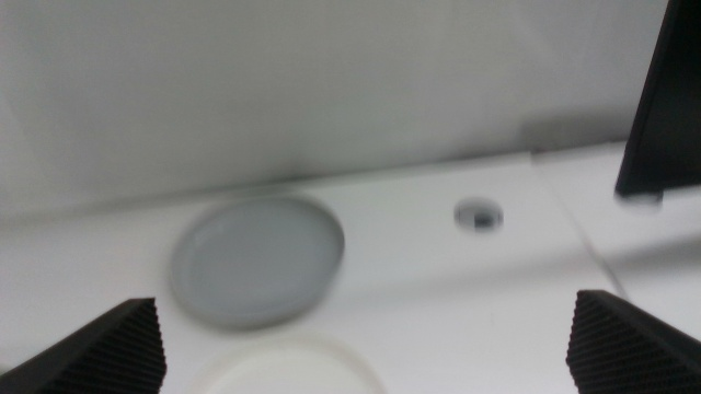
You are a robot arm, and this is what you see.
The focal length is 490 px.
how far ahead along the gripper direction is the light grey bowl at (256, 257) Answer: ~37.8 centimeters
Should you shift left or right to be lined up with the light grey bowl? Answer: Left
